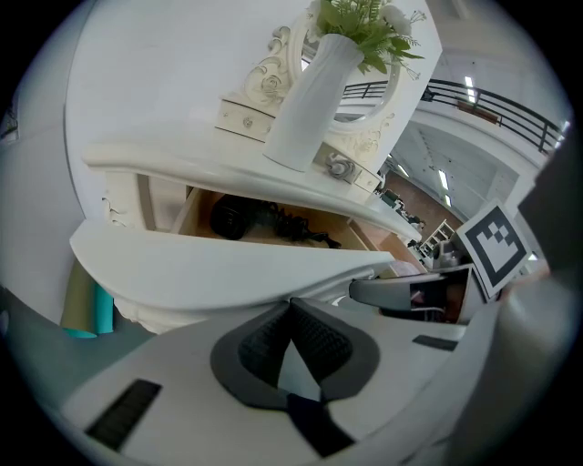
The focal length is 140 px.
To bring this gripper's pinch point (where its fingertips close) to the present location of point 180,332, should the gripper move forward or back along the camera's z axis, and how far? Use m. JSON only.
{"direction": "back", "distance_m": 0.059}

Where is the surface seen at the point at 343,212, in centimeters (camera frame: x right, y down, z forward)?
(9.6, -3.0, 23.3)

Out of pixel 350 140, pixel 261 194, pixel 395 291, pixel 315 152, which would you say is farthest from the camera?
pixel 350 140

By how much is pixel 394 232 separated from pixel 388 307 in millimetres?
322

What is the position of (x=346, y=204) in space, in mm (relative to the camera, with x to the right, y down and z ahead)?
(96, -42, 220)

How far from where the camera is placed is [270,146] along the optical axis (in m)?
0.20

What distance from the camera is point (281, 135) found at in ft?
0.59

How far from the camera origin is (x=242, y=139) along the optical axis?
0.914 ft

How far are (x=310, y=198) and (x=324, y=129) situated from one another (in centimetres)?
12.0

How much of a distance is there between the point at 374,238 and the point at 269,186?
0.48m

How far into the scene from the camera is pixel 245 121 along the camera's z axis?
0.30 m

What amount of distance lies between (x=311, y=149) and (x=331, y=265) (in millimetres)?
178

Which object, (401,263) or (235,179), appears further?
(401,263)

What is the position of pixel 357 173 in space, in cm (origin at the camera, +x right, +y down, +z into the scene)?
(22.6, -18.6, 41.1)

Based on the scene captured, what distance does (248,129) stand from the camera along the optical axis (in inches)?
12.57

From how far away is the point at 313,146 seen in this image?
0.652 ft

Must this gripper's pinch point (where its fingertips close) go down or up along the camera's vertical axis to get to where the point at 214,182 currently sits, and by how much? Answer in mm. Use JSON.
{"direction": "up", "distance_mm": 100}

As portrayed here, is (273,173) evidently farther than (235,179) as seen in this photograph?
Yes

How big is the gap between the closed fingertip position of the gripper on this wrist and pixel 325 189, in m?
0.15

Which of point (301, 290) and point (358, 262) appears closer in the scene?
point (301, 290)

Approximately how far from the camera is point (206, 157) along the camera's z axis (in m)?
0.12

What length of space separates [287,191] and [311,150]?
10.1cm

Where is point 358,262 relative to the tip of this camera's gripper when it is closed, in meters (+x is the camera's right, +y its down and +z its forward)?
(0.074, -0.013, 0.042)

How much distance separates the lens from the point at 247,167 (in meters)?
0.14

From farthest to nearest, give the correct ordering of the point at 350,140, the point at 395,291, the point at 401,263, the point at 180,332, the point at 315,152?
the point at 350,140 > the point at 401,263 > the point at 315,152 > the point at 395,291 > the point at 180,332

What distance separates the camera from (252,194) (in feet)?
0.48

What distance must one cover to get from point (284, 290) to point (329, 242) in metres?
0.21
